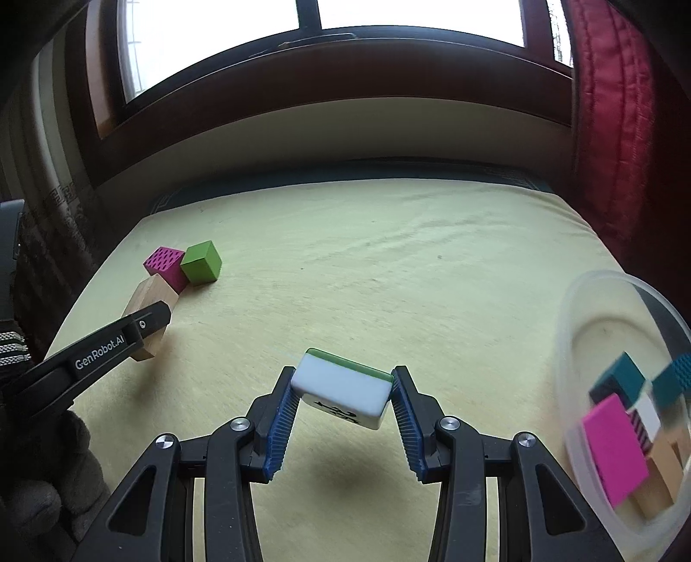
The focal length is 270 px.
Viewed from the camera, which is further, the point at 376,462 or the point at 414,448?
the point at 376,462

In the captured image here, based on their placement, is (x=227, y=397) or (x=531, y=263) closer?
(x=227, y=397)

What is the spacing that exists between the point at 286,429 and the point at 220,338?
12.4 centimetres

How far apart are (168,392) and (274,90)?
0.450m

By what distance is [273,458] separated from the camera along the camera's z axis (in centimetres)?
6.9

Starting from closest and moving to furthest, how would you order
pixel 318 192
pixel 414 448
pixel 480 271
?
1. pixel 414 448
2. pixel 480 271
3. pixel 318 192

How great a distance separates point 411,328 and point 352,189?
8.89 inches

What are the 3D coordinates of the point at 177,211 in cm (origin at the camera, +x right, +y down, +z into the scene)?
(-29.5, -15.9, 37.3)

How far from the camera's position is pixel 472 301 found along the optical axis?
0.184 metres

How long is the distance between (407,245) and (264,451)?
0.208m

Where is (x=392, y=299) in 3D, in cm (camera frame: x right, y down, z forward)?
(3.4, -0.3, 19.4)

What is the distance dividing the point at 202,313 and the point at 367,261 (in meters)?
0.150

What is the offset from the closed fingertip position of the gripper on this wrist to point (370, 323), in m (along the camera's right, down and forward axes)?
(0.015, -0.023, 0.052)

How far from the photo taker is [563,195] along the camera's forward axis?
350 mm

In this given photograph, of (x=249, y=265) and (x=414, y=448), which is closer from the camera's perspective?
(x=414, y=448)

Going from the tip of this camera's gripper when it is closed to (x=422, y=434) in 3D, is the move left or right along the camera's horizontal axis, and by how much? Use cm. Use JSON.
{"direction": "right", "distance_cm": 2.1}

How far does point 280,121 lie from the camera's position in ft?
1.204

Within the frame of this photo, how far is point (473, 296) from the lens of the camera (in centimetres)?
18.7

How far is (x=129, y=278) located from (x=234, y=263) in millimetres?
179

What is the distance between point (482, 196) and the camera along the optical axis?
0.289m

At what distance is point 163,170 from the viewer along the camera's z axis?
416mm

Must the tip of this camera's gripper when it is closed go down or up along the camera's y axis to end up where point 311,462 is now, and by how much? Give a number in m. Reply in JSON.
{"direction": "down", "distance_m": 0.048}

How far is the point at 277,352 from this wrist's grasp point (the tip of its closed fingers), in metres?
0.065

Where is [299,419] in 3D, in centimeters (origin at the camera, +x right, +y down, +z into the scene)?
(-2.7, 6.6, 13.9)

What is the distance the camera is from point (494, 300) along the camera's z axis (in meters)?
0.181

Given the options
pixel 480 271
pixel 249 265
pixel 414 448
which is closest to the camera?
pixel 414 448

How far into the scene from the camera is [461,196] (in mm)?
293
